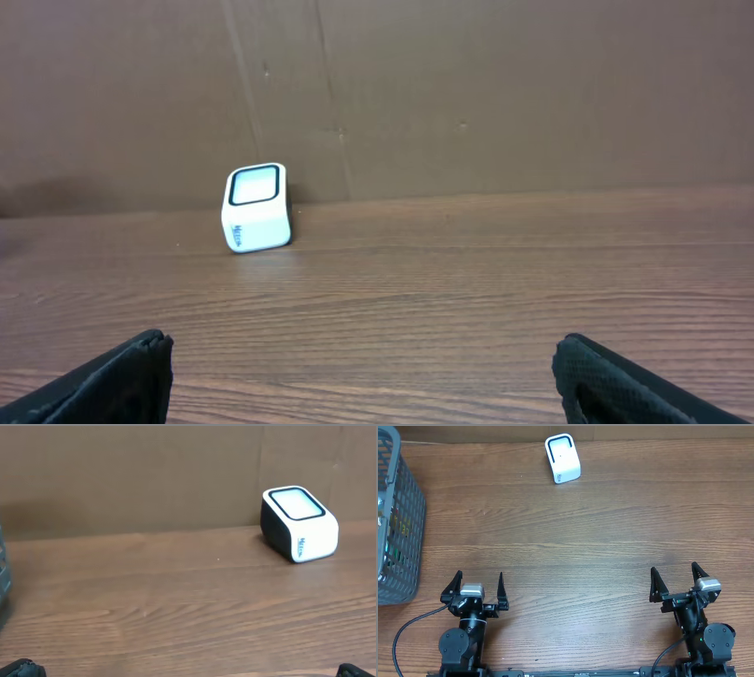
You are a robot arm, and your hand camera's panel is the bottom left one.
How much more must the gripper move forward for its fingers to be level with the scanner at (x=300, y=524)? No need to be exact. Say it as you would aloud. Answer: thirty-eight centimetres
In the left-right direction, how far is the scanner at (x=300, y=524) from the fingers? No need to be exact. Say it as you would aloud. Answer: right seventeen centimetres
